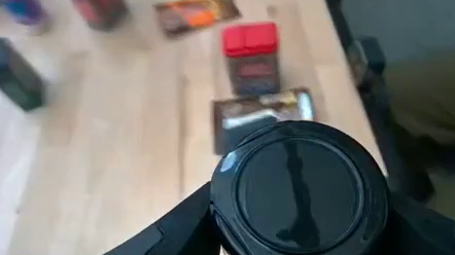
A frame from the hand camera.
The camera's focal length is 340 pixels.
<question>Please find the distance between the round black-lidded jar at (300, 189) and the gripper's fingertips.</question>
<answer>roughly 3.0 cm</answer>
